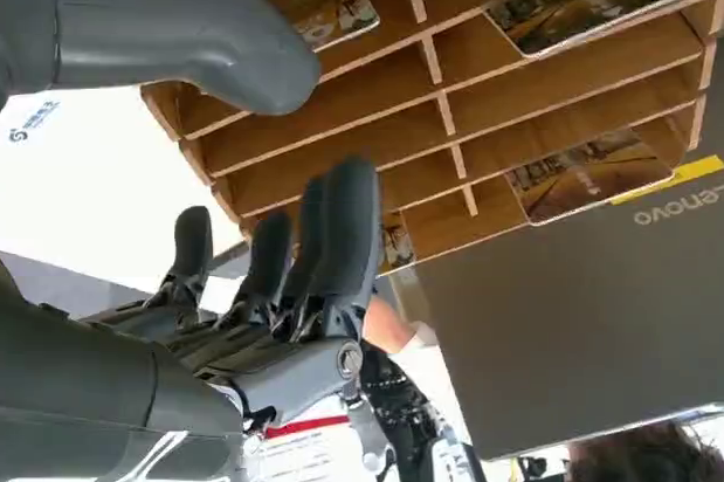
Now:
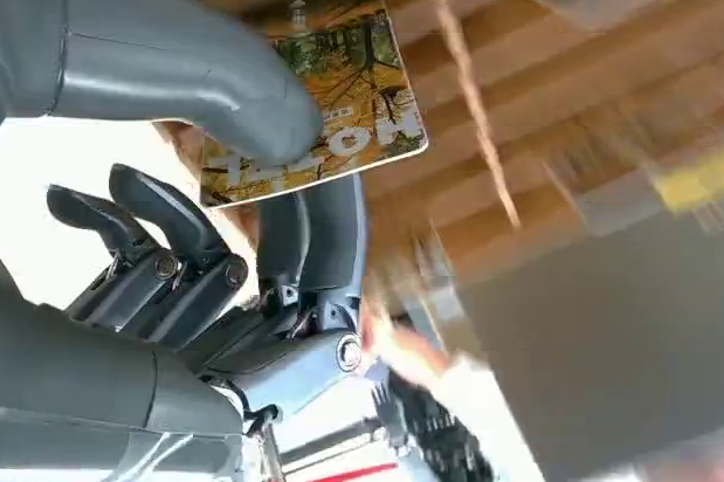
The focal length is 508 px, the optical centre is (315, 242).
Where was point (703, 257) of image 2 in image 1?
[636, 259]
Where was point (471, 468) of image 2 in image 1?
[417, 426]
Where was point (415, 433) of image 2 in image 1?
[368, 390]
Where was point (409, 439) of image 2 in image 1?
[362, 395]
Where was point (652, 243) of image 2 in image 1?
[594, 241]
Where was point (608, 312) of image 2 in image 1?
[548, 301]
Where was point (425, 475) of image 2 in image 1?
[373, 430]
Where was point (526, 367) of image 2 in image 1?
[470, 344]
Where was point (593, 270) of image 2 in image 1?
[540, 261]
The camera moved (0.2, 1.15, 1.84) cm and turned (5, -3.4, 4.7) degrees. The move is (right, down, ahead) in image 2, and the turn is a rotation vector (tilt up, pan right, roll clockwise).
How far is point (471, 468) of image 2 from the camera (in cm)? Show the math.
Same point in image 1: (417, 426)
Lens distortion: small
Without the rotation = (417, 426) rotated by (-5, 3.4, -4.7) degrees = (471, 470)
Shift in y = 470 − 468 = 2 px, too small to triangulate
Depth by eye ≈ 201.9 cm
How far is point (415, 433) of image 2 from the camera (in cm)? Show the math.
Same point in image 1: (368, 390)
Lens distortion: small
Without the rotation = (368, 390) rotated by (-5, 3.4, -4.7) degrees = (415, 435)
Shift in y = 435 − 433 = 2 px, too small to triangulate
Depth by eye ≈ 204.4 cm
